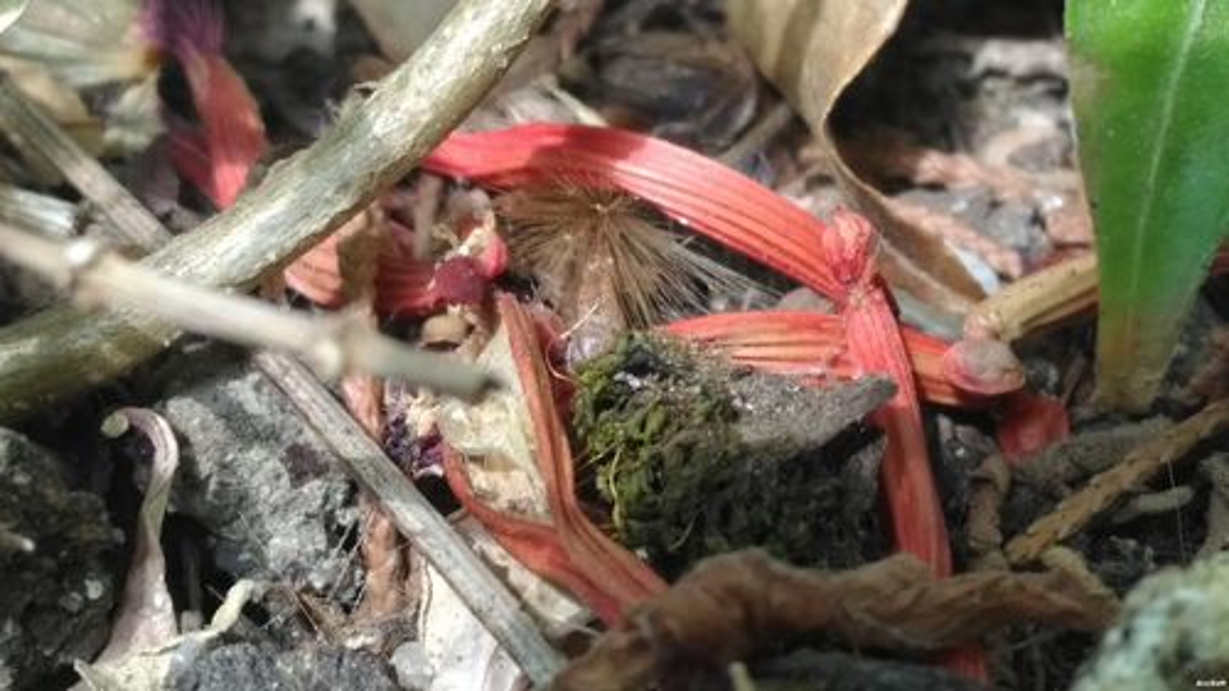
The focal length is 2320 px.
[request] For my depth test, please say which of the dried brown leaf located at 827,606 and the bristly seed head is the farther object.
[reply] bristly seed head
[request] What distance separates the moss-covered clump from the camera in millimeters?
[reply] 158
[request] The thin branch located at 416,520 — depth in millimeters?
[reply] 162
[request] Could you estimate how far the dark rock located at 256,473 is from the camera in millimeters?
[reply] 167
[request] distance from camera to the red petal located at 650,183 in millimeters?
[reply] 176
